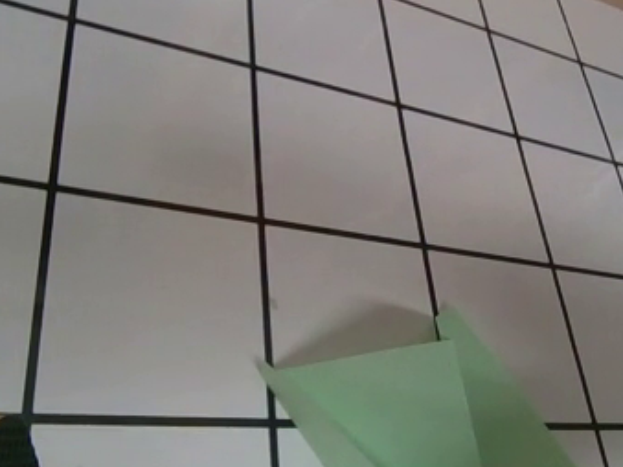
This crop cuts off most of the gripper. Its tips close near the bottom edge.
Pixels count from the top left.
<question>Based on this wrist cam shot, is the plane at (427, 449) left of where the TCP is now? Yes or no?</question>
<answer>no</answer>
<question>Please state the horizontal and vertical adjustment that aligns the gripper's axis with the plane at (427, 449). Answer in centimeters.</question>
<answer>Move the gripper 3.0cm right and 19.3cm down.</answer>
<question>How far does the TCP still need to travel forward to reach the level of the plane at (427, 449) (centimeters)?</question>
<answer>Around 18.6cm forward.</answer>
